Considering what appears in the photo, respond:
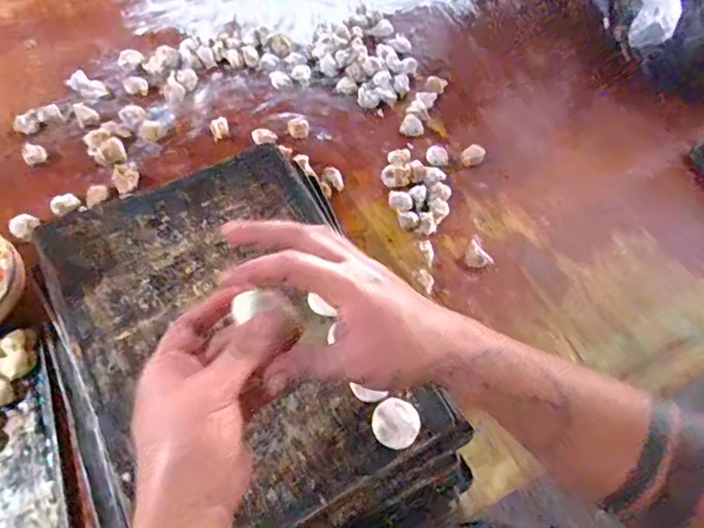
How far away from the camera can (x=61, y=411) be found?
1.958 ft

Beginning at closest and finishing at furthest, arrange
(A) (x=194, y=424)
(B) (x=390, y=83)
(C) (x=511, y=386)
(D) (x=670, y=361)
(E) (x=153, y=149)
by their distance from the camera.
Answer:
(A) (x=194, y=424)
(C) (x=511, y=386)
(D) (x=670, y=361)
(E) (x=153, y=149)
(B) (x=390, y=83)

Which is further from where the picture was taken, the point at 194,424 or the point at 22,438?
the point at 22,438

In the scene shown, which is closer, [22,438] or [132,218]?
[22,438]

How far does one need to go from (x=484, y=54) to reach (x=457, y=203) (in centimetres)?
32.8

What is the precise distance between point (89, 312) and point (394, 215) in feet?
1.35

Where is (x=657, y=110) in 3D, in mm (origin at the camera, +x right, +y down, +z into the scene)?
(494, -249, 836)

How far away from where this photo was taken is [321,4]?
951 millimetres

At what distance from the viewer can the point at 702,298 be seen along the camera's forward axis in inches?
26.86

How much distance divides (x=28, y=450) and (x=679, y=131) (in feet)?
3.29

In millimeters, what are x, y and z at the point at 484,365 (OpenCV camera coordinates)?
(91, 69, 363)

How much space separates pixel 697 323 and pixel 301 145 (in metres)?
0.59

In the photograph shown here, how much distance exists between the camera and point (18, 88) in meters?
0.83

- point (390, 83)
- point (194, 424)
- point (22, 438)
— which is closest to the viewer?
point (194, 424)

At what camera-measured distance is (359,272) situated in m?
0.36

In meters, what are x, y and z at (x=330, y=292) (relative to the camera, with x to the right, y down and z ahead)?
(-0.015, 0.019, 0.350)

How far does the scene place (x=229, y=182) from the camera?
0.70m

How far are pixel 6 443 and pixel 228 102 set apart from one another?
562 mm

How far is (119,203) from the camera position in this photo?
0.70 m

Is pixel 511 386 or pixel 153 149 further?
pixel 153 149

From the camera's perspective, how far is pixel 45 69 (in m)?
0.85

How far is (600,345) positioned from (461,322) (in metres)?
0.37

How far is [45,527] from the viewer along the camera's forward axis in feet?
1.82
